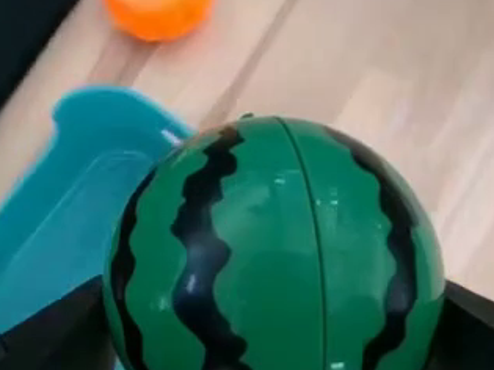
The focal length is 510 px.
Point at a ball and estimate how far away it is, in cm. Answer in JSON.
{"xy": [276, 281], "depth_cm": 6.6}
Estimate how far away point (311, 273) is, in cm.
6.6
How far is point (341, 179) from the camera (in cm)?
7.3
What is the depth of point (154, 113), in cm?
18.8
